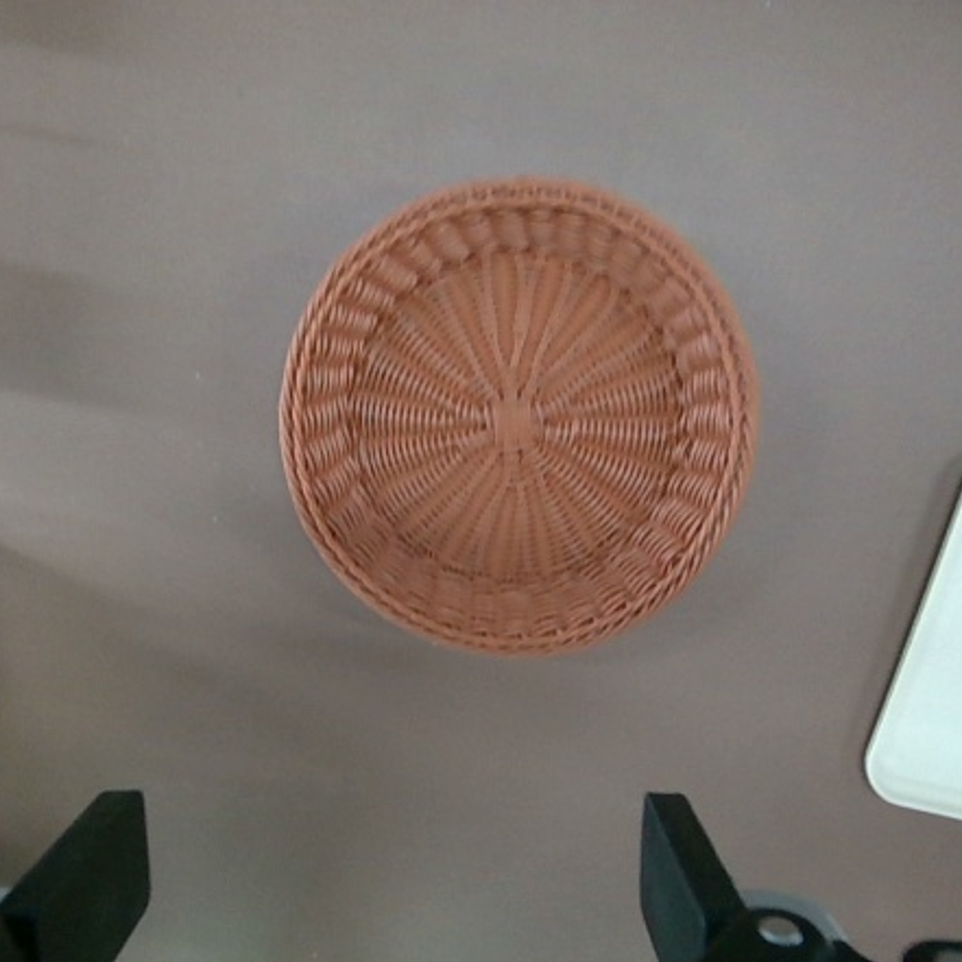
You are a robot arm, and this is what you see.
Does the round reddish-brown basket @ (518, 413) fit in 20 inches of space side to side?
yes
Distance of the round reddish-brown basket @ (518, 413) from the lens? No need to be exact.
It's about 56 centimeters away.
